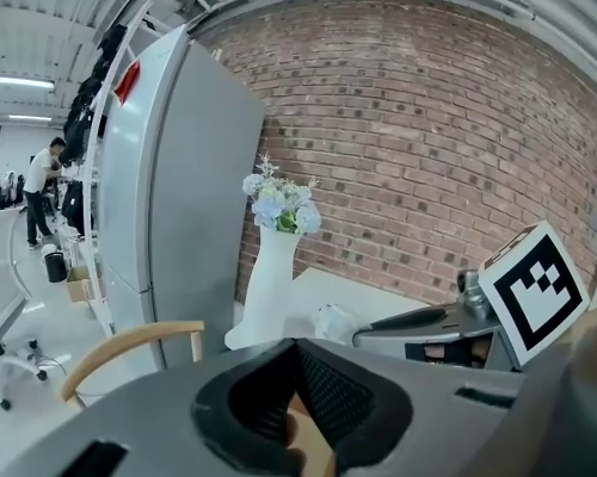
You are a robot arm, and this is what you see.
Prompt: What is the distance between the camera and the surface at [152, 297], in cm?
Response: 50.2 cm

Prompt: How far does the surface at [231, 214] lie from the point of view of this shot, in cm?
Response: 81.9 cm

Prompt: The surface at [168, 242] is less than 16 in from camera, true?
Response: Nope

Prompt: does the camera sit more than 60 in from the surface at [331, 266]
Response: Nope

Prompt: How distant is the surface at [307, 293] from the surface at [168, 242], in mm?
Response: 514 mm

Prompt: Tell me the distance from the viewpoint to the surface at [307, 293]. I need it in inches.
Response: 23.8 in

